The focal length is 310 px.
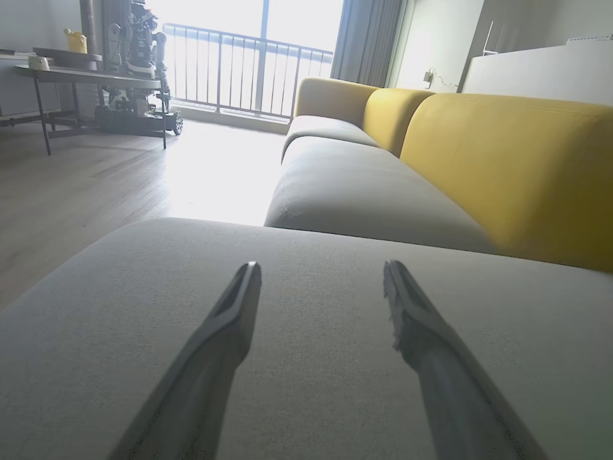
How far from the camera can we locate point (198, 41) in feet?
11.775

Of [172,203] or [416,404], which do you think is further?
[172,203]

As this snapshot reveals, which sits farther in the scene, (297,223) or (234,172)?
(234,172)

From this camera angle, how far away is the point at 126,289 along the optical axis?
341mm

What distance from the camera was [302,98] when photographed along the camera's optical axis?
2812mm

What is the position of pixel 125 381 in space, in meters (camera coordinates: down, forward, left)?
(0.118, 0.241, 0.141)

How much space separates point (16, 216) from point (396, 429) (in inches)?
60.27

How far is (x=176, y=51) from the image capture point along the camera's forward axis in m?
3.625

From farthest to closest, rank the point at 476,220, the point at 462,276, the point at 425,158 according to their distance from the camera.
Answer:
the point at 425,158, the point at 476,220, the point at 462,276

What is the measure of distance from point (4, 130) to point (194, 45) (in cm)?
214.1

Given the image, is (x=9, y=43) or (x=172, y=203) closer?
(x=172, y=203)

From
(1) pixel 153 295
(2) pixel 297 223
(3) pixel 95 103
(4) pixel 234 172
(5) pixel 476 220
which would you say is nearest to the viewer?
(1) pixel 153 295

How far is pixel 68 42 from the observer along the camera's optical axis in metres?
2.490

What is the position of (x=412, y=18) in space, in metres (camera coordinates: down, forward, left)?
(-1.904, 2.806, -0.952)

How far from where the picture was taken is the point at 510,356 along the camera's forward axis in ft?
0.997

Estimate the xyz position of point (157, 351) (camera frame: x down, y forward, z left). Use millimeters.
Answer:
(105, 268, 129)

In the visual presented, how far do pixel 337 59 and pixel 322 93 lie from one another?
3.268ft

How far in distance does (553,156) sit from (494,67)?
1075 mm

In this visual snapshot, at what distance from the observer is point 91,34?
277.2cm

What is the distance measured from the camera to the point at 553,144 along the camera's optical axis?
672mm

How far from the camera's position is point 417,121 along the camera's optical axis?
4.988 feet

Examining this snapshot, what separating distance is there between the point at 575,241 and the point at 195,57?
4.042m

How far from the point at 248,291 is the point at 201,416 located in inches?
1.40
